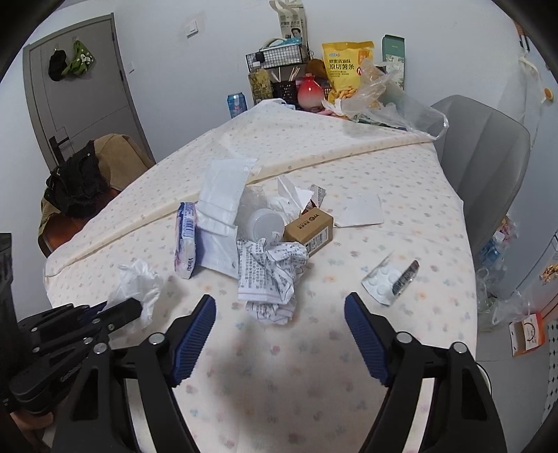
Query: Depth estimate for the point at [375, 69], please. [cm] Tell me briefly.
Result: Seen from the camera, the point at [375, 69] lies at a depth of 30.2 cm.
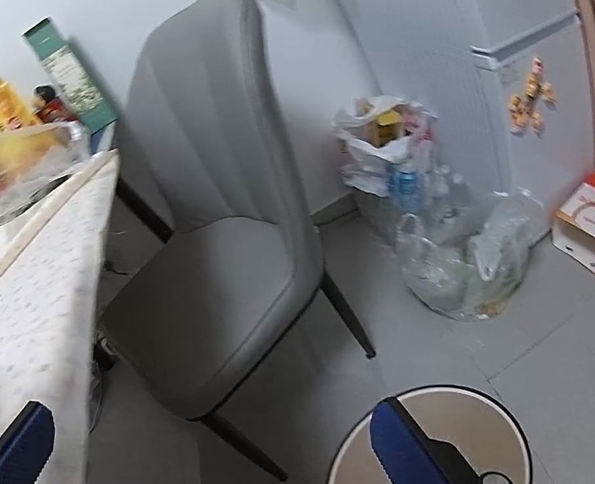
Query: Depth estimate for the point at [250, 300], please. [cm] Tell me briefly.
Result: Seen from the camera, the point at [250, 300] lies at a depth of 67.0 cm.
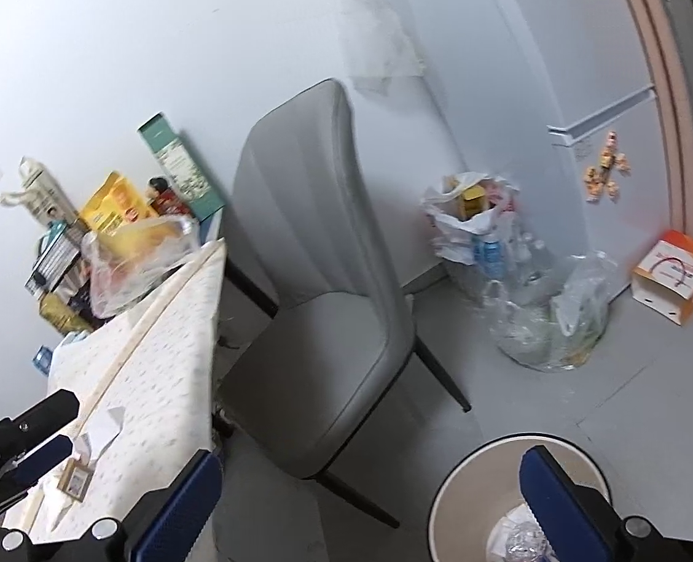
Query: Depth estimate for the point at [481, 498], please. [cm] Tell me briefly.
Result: Seen from the camera, the point at [481, 498] lies at a depth of 48.4 cm.
